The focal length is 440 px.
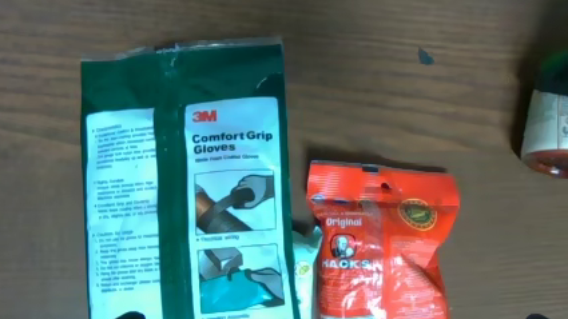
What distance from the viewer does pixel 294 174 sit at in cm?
32.1

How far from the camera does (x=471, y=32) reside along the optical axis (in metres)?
0.35

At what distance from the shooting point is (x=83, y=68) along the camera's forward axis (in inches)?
12.56

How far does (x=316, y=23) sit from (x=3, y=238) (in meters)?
0.26

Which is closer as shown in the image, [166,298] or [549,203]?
[166,298]

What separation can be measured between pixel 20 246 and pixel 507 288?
0.35 m

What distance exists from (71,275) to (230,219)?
117 mm

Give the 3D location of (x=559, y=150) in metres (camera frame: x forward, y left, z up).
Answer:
(0.295, -0.199, 0.007)

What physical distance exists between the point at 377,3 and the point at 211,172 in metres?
0.19

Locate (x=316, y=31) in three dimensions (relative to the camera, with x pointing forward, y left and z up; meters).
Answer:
(0.340, -0.026, 0.099)

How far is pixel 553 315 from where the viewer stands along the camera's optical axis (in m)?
0.33

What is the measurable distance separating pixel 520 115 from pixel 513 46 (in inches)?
2.38

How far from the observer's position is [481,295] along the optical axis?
0.32 meters

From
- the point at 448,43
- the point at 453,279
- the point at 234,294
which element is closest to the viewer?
the point at 234,294

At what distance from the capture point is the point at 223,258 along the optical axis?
269 millimetres

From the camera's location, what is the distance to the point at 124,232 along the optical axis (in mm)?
284

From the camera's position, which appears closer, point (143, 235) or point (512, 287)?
point (143, 235)

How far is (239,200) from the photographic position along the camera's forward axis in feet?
0.90

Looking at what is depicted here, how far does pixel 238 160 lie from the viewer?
0.28m

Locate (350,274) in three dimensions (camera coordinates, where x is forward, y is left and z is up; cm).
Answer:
(28.3, -4.5, -7.7)

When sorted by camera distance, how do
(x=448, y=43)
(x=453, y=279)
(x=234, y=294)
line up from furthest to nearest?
(x=448, y=43), (x=453, y=279), (x=234, y=294)

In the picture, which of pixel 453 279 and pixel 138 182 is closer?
pixel 138 182

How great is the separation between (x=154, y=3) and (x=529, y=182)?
0.33 metres
